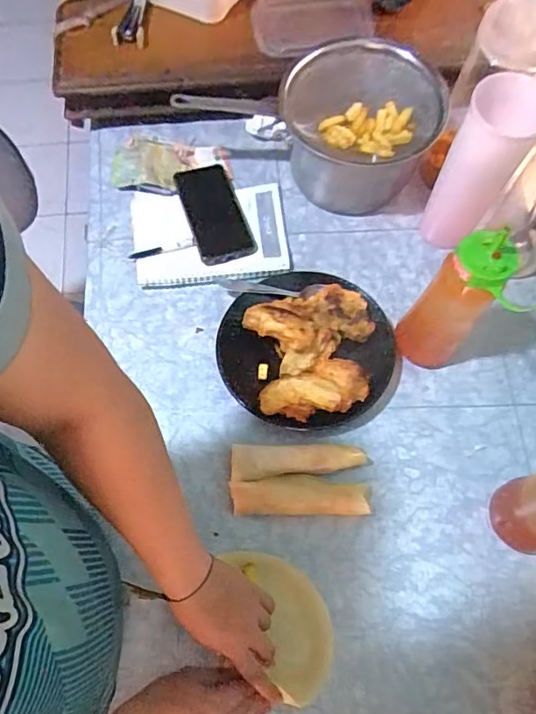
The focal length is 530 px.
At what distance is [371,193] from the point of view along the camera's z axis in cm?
76.7

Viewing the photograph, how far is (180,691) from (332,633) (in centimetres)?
18.3

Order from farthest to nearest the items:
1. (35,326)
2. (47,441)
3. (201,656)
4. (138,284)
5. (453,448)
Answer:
(138,284) > (453,448) > (201,656) > (47,441) > (35,326)

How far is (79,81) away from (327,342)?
51.4 centimetres

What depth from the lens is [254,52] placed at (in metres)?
0.813

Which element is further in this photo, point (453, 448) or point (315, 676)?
point (453, 448)

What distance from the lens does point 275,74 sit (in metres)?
0.829

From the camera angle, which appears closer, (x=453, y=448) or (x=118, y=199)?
(x=453, y=448)

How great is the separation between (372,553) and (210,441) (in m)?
0.236

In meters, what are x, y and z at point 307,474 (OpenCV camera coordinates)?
(0.047, 0.144, 0.626)

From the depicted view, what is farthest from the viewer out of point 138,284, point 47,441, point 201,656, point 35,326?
point 138,284

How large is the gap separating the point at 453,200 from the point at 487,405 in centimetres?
27.0

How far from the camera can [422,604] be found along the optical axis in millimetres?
573

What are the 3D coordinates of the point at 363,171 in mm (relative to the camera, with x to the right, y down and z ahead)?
(114, -219, 733)

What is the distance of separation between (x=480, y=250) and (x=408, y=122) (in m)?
0.283

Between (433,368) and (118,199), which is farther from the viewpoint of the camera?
(118,199)

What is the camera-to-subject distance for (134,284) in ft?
2.451

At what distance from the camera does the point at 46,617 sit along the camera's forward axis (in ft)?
0.909

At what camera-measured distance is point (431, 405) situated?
27.23 inches

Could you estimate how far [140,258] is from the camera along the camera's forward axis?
2.489ft

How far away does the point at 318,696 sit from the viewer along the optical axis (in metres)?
0.519

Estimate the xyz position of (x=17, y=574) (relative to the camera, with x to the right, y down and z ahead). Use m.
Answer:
(-0.138, 0.120, 0.264)

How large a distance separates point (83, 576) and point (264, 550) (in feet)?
0.967
